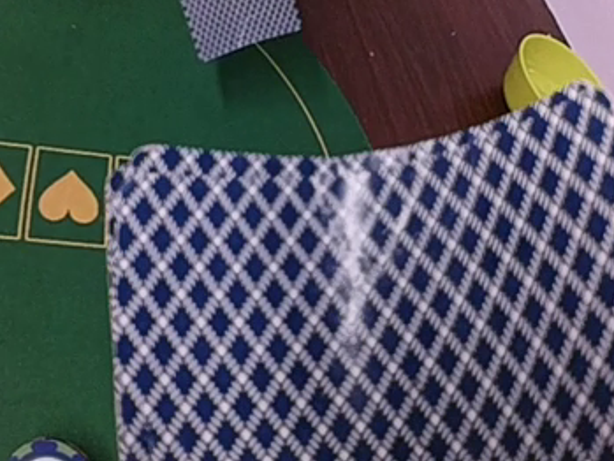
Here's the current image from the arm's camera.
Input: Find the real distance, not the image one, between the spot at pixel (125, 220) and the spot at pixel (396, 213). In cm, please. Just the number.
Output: 3.0
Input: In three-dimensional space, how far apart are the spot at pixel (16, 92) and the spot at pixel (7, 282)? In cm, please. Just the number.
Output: 11.3
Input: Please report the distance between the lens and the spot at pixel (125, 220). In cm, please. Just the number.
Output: 6.6
